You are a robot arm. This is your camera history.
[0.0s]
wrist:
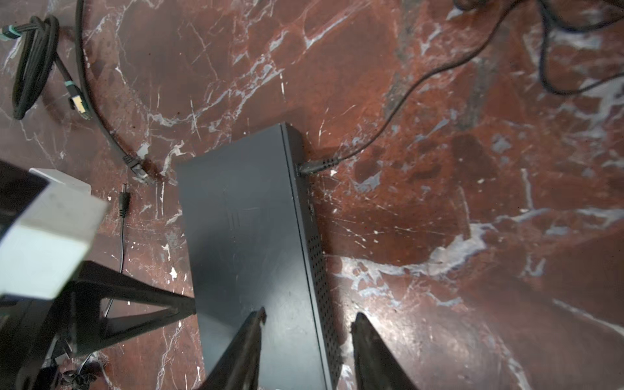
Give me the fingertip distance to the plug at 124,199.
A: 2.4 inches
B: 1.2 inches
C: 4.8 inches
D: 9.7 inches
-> D: 9.7 inches
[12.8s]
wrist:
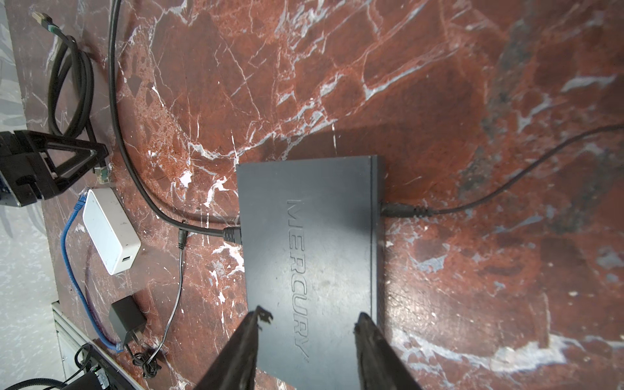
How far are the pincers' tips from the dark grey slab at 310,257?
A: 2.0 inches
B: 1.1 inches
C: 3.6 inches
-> A: 2.0 inches
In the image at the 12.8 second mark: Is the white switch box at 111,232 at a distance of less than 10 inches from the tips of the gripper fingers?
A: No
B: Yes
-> A: No
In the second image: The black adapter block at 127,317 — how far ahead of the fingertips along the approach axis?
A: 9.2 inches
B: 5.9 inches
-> B: 5.9 inches
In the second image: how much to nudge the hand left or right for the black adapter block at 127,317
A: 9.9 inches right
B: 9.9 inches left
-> B: 9.9 inches left
